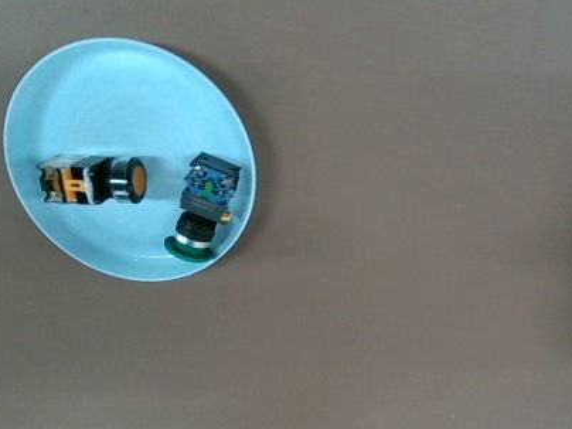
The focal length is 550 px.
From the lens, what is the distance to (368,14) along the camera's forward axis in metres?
0.389

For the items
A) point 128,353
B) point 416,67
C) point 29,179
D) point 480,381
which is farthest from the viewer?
point 128,353

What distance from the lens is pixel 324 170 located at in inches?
16.96

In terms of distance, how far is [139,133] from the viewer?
437 mm

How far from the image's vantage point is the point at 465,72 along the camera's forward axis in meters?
0.392

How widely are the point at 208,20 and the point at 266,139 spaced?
90 mm

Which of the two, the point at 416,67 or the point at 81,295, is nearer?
the point at 416,67

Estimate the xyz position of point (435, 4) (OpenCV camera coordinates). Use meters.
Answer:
(0.103, -0.144, 0.380)

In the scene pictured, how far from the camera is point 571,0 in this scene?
367 mm

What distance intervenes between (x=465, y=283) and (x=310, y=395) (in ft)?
0.593

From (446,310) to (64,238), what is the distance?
0.321 meters

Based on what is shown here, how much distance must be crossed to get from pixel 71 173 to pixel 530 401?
43.8cm

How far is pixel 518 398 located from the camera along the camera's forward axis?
483 millimetres

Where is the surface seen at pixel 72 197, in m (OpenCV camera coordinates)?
(-0.153, -0.011, 0.424)

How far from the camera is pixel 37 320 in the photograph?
51.0 centimetres

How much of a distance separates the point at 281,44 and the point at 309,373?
0.929 feet

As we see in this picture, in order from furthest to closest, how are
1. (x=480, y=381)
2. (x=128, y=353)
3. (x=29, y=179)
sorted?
(x=128, y=353)
(x=480, y=381)
(x=29, y=179)

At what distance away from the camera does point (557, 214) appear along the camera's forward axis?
41.8cm

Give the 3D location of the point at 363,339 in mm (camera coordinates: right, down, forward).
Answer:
(69, 111, 479)

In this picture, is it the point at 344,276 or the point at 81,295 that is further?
the point at 81,295

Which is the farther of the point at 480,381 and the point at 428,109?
the point at 480,381

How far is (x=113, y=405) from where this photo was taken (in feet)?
1.756

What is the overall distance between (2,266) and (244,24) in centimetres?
29.0
